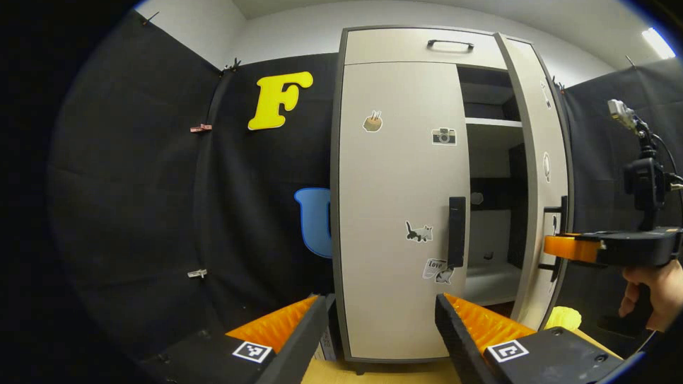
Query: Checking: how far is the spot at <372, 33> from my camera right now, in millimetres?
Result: Roughly 441 millimetres.
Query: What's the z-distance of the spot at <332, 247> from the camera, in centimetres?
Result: Estimated at 44.4 centimetres.
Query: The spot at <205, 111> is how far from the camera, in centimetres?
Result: Maybe 84.3 centimetres.
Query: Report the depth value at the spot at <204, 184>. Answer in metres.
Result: The depth is 0.852 metres.
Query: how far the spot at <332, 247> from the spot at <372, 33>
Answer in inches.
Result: It's about 22.9 inches.
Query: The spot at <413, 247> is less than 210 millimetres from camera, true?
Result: no
